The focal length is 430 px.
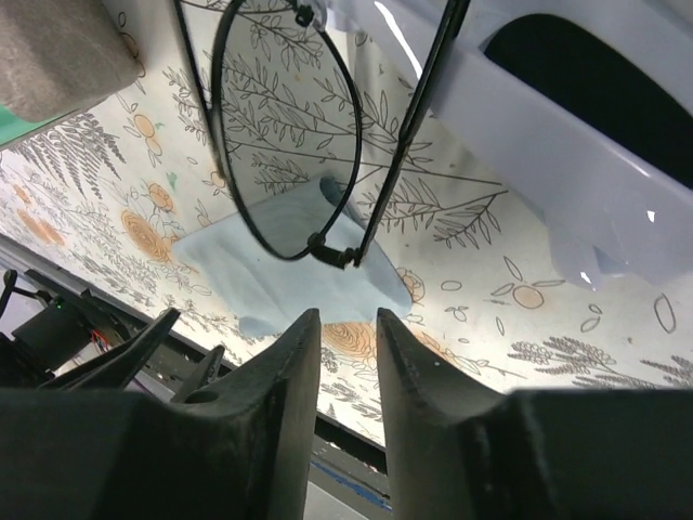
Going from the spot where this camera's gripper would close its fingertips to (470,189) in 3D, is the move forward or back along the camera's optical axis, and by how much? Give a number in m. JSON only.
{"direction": "back", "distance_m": 0.030}

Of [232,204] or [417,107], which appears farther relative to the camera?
[232,204]

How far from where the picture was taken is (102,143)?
0.220 meters

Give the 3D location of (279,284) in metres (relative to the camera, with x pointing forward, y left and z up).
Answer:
(0.211, 0.035, -0.010)

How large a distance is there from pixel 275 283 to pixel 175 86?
98mm

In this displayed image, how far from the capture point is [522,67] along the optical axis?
0.088 metres

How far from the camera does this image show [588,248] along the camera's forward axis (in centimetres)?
11.0

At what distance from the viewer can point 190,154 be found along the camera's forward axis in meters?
0.183

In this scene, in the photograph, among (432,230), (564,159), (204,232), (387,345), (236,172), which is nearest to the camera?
(564,159)

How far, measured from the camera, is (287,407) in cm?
7.6

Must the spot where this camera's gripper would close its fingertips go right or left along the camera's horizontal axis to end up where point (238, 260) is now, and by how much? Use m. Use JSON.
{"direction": "left", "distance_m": 0.056}

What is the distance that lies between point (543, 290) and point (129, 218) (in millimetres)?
240

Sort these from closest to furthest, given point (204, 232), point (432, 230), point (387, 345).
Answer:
point (387, 345) < point (432, 230) < point (204, 232)

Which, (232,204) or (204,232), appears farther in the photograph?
(204,232)

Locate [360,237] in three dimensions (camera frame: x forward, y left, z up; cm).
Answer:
(15.7, -0.3, 1.0)

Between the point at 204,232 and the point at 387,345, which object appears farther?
the point at 204,232

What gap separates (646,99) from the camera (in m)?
0.080

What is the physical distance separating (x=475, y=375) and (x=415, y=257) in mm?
60

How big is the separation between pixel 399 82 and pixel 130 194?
190 mm

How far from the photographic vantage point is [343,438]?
0.305 m

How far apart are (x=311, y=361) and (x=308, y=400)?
0.034 ft

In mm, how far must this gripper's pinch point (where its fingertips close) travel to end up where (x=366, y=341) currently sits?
55

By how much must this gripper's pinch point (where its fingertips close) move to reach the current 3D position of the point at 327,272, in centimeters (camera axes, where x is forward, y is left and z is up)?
(3.3, 0.8, 1.6)

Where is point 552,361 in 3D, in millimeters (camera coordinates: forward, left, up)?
(143, -69, -33)

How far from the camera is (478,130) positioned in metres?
0.081

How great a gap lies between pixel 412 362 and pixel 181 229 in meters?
0.180

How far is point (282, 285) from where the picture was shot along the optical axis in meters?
0.211
